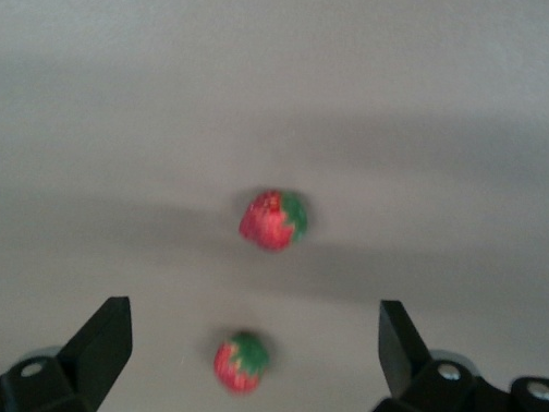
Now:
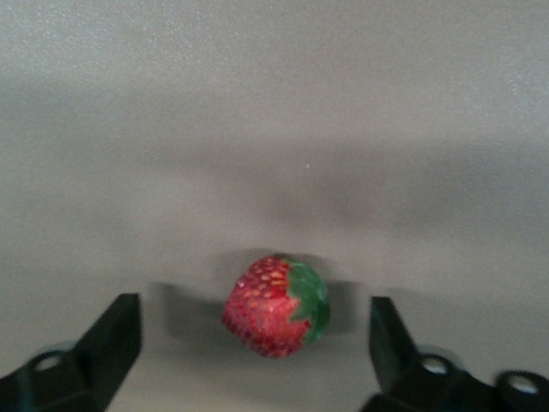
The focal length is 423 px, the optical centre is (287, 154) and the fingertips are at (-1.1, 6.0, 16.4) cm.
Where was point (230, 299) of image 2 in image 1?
[243, 218]
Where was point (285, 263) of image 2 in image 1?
[278, 194]
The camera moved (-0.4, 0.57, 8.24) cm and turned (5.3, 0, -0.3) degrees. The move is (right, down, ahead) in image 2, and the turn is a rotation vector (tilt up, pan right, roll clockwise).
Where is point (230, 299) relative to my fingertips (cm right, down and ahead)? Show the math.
In image 1: (243, 218)
Lens distortion: small
With the camera's turn undone = (243, 218) rotated by (-5.3, 0, 0.3) degrees = (242, 258)
Parallax in y = 258 - 299 = -41 px
Pixels from centre = 258 - 154 = 104 px
Depth = (focal length * move down - pixels from centre * move ahead) / parallax = (423 * 0.57 - 104 * 8.24) / (-41) = (241.11 - 856.96) / (-41) = -615.85 / (-41) = 15.0 cm
Right of the camera = (x - centre x) * depth / focal length = (230 - 287) * 15.0 / 423 = -2.0 cm
Down from the camera = (y - centre y) * depth / focal length = (299 - 154) * 15.0 / 423 = 5.1 cm
Offset = (right, down, depth) - fingertips = (-2.0, 5.1, 15.0) - (-1.1, 6.0, 16.4) = (-0.9, -0.9, -1.4) cm
Between the fingers? yes
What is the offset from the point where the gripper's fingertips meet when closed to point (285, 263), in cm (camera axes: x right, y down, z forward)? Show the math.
In image 1: (278, 194)
Lens distortion: small
With the camera's turn undone = (278, 194) rotated by (-5.3, 0, 0.3) degrees = (278, 234)
Parallax in y = 234 - 263 = -29 px
Pixels from centre = 234 - 154 = 80 px
Depth = (focal length * move down - pixels from centre * move ahead) / parallax = (423 * 0.57 - 80 * 8.24) / (-29) = (241.11 - 659.2) / (-29) = -418.09 / (-29) = 14.4 cm
Right of the camera = (x - centre x) * depth / focal length = (285 - 287) * 14.4 / 423 = -0.1 cm
Down from the camera = (y - centre y) * depth / focal length = (263 - 154) * 14.4 / 423 = 3.7 cm
Offset = (right, down, depth) - fingertips = (-0.1, 3.7, 14.4) - (-1.1, 6.0, 16.4) = (1.0, -2.3, -2.0) cm
Between the fingers? no
